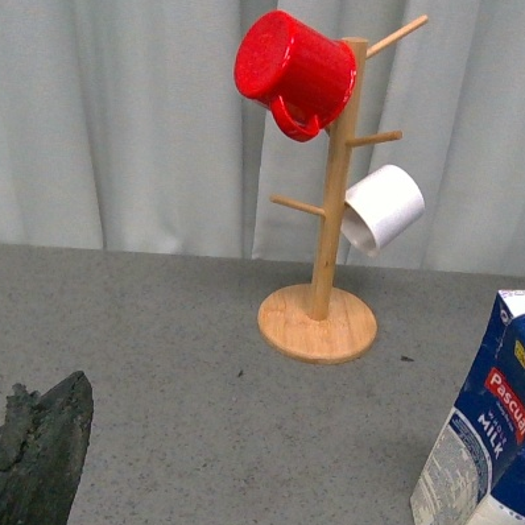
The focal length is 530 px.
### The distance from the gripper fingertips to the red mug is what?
Roughly 32.9 centimeters.

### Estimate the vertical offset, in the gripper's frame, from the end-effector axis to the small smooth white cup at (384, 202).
Down by 10.6 centimeters.

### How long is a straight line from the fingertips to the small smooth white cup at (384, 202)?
Roughly 42.2 centimeters.

